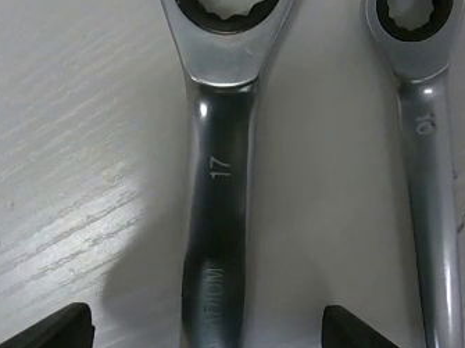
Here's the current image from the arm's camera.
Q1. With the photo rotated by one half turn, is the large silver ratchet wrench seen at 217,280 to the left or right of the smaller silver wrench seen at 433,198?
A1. right

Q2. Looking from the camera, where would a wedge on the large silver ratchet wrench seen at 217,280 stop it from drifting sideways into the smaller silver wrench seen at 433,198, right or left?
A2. right

